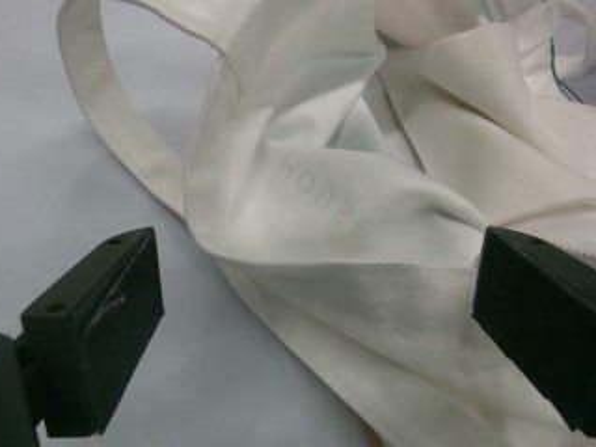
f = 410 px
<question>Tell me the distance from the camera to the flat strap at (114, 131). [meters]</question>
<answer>0.197</answer>
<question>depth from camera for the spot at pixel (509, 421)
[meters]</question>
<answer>0.136</answer>
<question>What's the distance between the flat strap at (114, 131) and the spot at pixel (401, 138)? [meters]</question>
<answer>0.166</answer>
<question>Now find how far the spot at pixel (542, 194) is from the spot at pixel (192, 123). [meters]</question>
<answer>0.175</answer>
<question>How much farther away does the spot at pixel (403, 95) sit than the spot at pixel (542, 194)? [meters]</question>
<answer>0.071</answer>
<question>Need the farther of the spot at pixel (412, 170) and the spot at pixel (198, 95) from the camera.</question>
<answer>spot at pixel (198, 95)</answer>
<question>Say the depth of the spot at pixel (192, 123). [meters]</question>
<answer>0.220</answer>
